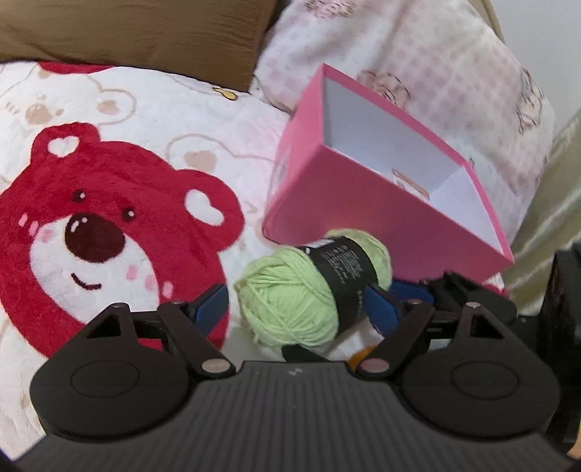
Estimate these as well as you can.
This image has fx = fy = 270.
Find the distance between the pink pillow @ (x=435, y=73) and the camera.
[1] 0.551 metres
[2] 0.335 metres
2
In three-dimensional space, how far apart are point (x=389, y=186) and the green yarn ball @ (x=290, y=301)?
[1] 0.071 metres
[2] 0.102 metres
2
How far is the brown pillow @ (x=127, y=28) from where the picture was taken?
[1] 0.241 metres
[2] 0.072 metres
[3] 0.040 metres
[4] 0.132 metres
1
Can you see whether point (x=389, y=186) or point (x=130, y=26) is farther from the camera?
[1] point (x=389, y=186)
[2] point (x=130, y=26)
2
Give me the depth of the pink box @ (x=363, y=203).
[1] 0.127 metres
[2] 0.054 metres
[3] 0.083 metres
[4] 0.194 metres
4
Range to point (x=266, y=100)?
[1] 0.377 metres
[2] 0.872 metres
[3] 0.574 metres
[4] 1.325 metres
1
